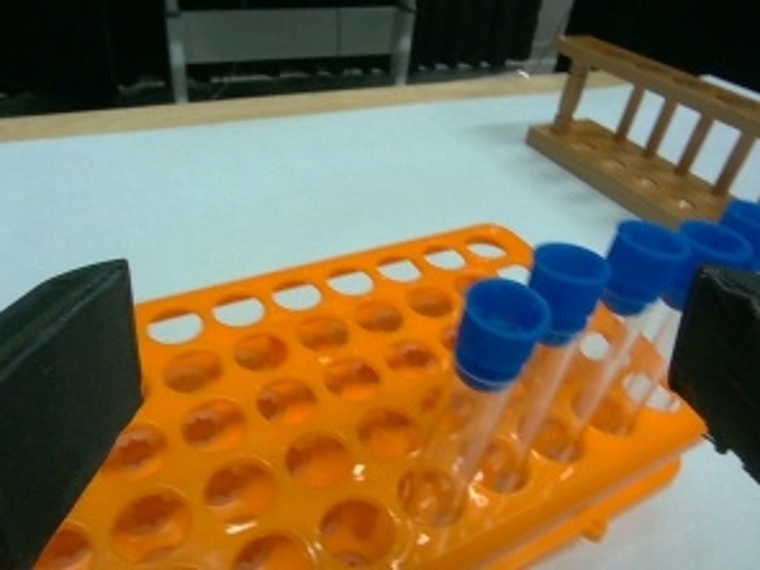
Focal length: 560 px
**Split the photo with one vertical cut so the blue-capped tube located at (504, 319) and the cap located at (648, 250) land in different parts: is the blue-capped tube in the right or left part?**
Left.

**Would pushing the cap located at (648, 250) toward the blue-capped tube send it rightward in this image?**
No.

